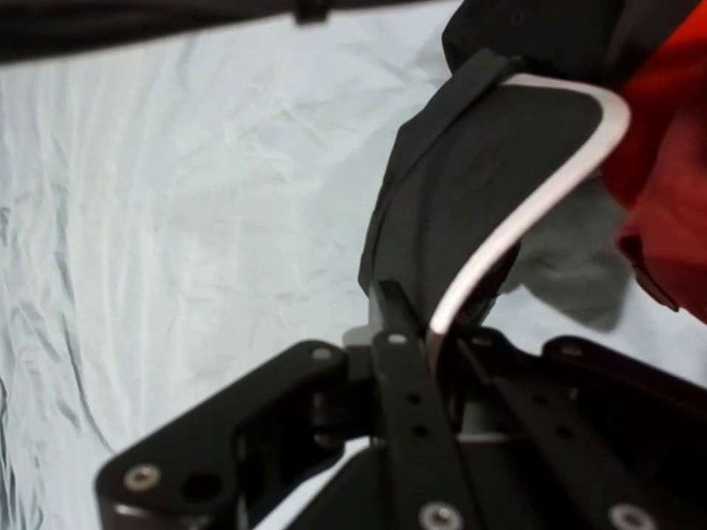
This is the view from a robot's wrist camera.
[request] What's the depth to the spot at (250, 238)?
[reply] Around 50.7 cm
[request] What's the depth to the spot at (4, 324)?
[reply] Around 82.8 cm
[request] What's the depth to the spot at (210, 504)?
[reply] Around 8.4 cm
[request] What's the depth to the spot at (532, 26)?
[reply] Around 30.3 cm
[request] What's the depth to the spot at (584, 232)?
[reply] Around 34.0 cm
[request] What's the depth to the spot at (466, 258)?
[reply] Around 13.7 cm
